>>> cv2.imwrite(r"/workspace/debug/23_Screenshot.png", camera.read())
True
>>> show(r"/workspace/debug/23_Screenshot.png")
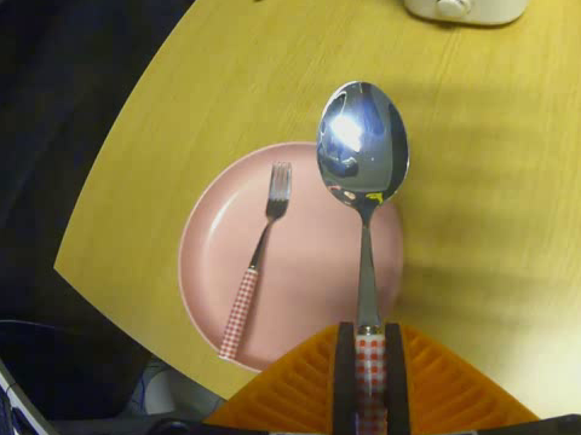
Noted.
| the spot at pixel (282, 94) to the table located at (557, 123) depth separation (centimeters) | 14.7 |
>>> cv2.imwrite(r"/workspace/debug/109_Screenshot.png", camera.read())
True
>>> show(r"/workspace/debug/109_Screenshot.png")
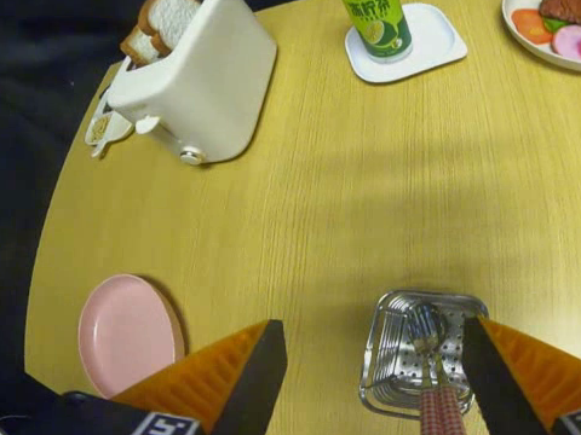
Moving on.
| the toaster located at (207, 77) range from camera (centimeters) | 40.4 |
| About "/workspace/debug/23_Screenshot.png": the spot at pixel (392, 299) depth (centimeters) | 26.6 |
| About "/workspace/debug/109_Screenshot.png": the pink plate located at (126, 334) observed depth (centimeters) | 47.6 |
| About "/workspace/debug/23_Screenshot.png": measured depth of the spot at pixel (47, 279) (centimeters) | 84.0 |
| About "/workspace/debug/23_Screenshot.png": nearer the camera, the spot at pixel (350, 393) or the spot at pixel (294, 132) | spot at pixel (350, 393) |
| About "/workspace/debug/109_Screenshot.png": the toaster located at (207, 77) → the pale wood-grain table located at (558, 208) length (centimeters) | 38.2 |
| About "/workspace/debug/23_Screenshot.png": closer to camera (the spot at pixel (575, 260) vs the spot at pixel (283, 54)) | spot at pixel (575, 260) |
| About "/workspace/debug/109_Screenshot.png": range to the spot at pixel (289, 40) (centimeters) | 58.1 |
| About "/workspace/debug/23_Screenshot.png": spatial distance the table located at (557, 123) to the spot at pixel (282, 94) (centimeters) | 27.2 |
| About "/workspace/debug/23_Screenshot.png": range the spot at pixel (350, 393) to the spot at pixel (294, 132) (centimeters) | 31.3 |
